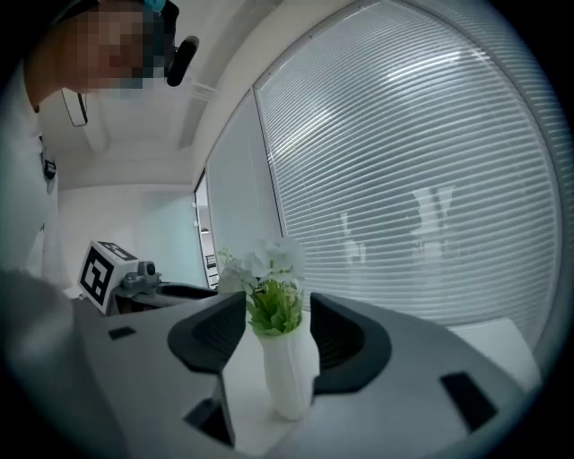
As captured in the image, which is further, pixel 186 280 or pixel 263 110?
pixel 186 280

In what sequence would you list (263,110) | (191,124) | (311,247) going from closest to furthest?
1. (311,247)
2. (263,110)
3. (191,124)

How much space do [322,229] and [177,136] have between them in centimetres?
318.8

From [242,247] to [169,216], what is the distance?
6.558 feet

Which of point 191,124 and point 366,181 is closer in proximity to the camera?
point 366,181

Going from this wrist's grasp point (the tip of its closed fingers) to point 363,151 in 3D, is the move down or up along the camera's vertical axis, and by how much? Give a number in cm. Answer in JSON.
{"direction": "up", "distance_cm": 31.1}

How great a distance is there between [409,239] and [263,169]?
769 millimetres

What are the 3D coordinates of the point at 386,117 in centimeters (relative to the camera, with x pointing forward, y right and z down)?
(31.2, 33.2, -36.3)

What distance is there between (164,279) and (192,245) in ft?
2.52

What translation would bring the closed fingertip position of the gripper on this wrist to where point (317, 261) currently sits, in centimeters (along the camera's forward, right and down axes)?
(46.3, 14.3, 9.4)

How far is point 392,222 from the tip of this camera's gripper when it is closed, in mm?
428

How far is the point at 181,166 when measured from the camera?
2238mm

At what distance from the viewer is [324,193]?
1.702ft

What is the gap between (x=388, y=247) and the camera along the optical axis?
0.37 meters

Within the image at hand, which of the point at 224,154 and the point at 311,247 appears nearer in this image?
the point at 311,247

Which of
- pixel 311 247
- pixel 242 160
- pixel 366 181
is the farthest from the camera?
pixel 242 160

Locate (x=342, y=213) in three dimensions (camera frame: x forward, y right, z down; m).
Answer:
(0.477, 0.208, -0.050)

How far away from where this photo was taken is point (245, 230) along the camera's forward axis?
958 mm

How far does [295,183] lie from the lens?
614mm

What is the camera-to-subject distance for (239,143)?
934mm

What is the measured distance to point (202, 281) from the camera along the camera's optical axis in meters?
2.13

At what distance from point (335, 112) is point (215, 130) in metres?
1.48

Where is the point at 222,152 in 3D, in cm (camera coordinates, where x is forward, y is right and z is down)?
(117.3, -62.0, -73.8)

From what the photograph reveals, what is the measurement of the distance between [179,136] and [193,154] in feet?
1.57

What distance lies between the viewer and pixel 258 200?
2.679 feet

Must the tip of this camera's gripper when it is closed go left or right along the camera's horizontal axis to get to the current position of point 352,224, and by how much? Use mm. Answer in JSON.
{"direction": "right", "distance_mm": 245}

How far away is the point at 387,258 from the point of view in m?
0.37
